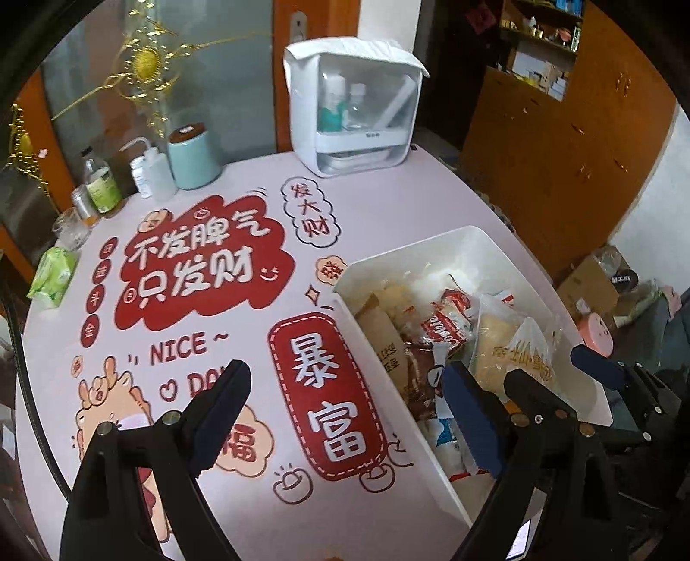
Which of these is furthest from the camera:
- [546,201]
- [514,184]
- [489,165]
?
[489,165]

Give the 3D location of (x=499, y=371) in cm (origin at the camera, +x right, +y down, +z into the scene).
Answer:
(15.5, 7.8, 22.2)

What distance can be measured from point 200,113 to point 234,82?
0.114 metres

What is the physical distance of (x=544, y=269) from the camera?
147.5 centimetres

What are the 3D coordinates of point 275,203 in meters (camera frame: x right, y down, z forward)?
(-0.129, -0.171, 0.482)

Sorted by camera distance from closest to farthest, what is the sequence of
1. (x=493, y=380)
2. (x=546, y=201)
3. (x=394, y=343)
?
(x=493, y=380)
(x=394, y=343)
(x=546, y=201)

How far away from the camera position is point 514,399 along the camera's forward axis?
114 mm

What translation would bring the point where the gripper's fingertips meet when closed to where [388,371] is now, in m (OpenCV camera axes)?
(0.051, 0.053, 0.152)

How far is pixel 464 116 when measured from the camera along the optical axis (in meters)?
2.119

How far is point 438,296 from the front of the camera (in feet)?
1.236

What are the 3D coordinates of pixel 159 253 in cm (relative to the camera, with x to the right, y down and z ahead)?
(-33.4, -7.2, 39.7)

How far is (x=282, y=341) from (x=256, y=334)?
37 millimetres

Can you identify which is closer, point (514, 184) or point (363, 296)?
point (363, 296)

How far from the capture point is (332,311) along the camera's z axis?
358mm

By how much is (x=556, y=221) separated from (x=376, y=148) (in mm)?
1553

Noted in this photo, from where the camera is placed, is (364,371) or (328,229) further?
(328,229)

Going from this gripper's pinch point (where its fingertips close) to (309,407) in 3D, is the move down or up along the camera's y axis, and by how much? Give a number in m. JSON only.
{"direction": "down", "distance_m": 0.096}

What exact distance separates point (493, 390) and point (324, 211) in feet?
1.312

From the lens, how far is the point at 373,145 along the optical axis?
493 millimetres

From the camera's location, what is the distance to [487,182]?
5.786 ft

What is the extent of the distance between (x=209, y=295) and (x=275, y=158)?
16.22 inches

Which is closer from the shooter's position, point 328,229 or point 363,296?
point 363,296

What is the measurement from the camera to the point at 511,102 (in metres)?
1.224

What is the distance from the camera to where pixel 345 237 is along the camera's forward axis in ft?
1.442

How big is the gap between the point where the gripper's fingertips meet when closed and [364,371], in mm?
177

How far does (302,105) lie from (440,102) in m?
2.882

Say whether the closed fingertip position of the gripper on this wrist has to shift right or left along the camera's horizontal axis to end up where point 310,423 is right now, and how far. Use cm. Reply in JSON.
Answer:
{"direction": "left", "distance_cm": 3.6}
